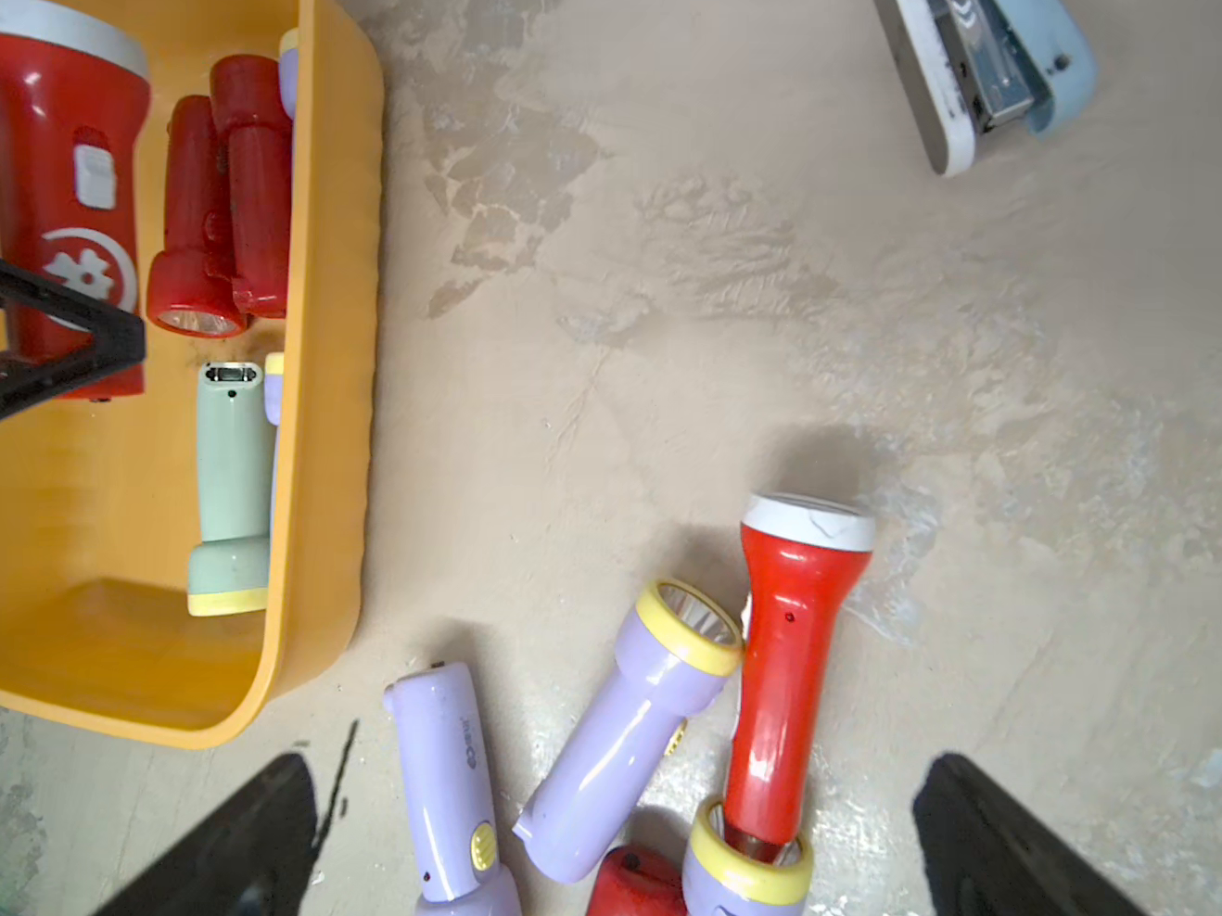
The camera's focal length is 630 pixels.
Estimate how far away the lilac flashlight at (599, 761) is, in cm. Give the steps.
Actual size ≈ 12.9 cm
Endpoints: (532, 861), (710, 599)
Size in the image = sqrt((710 - 532)^2 + (861 - 599)^2) = 317 px
Distance = focal length * actual size / size in the image = 630 * 12.9 / 317 = 25.6 cm
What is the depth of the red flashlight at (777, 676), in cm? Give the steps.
Actual size ≈ 12.7 cm
Endpoints: (740, 851), (815, 500)
Size in the image = sqrt((815 - 740)^2 + (851 - 500)^2) = 359 px
Distance = focal length * actual size / size in the image = 630 * 12.7 / 359 = 22.3 cm
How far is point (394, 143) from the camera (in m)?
0.341
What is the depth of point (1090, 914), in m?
0.065
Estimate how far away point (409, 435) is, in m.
0.329
